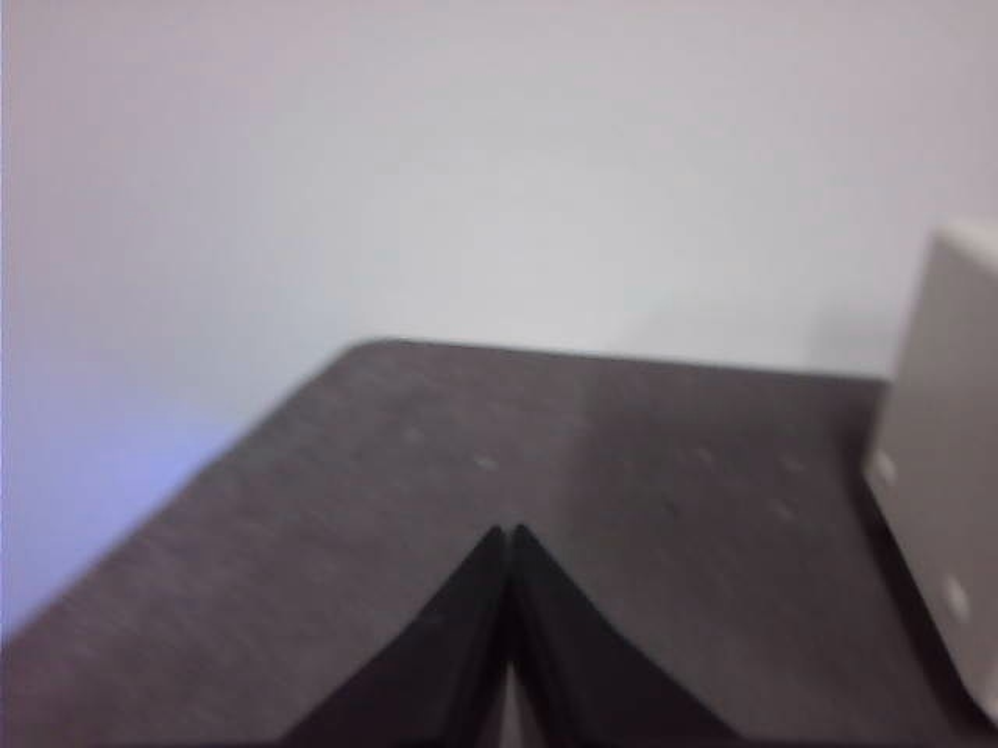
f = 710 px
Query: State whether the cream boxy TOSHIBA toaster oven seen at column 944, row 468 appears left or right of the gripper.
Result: right
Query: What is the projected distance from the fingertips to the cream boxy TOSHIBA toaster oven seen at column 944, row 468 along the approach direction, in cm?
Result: 22.0 cm
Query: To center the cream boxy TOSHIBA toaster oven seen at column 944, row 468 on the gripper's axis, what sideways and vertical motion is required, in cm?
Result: 22.1 cm right; 10.2 cm down
